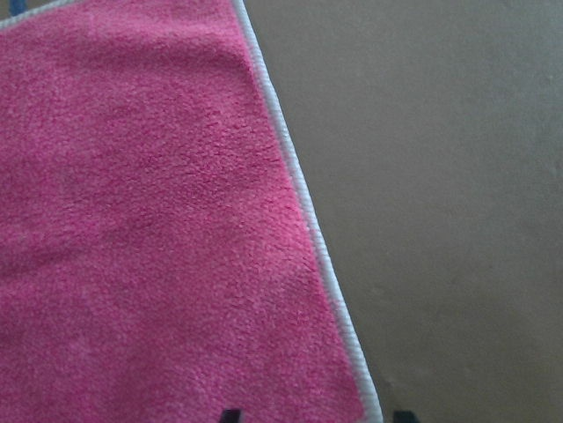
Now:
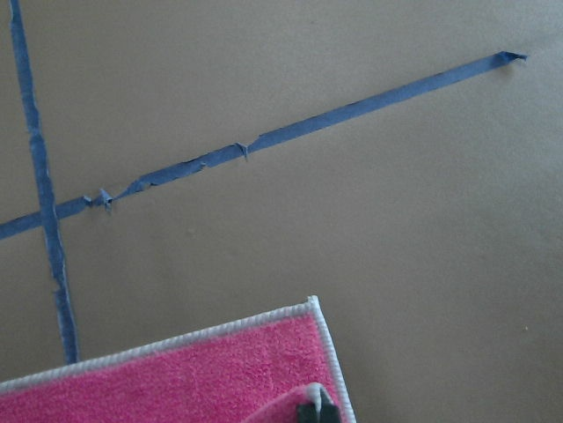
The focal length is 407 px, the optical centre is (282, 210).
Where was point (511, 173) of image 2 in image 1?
out of view
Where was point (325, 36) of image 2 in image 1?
out of view
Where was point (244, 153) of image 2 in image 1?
out of view
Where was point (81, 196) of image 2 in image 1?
out of view
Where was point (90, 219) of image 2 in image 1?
out of view
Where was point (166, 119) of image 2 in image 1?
out of view
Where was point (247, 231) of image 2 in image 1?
out of view
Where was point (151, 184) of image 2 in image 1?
out of view
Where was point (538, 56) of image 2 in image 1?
out of view
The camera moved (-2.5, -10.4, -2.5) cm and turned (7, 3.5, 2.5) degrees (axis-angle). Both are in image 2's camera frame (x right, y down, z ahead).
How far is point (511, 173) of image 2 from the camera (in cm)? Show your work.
Same point in image 1: out of view, so can't triangulate
Estimated depth ≈ 24.7 cm
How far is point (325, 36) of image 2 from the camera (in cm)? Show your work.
Same point in image 1: out of view, so can't triangulate
Estimated depth ≈ 28.6 cm
